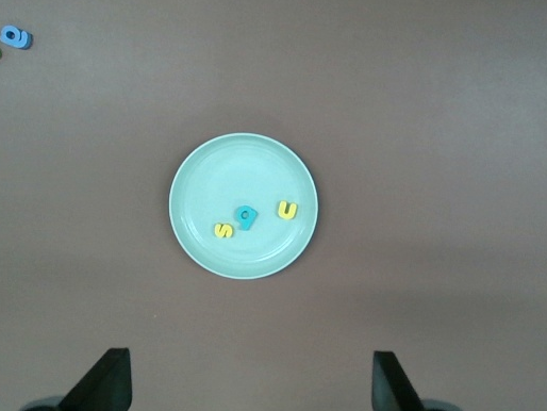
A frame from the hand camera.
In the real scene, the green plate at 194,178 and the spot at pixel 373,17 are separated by 32 cm, point to point.
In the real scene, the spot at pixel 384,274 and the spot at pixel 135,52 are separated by 46 cm, point to point.
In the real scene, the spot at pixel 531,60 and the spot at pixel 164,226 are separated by 55 cm, point to point.
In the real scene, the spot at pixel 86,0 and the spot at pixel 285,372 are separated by 58 cm, point to point.
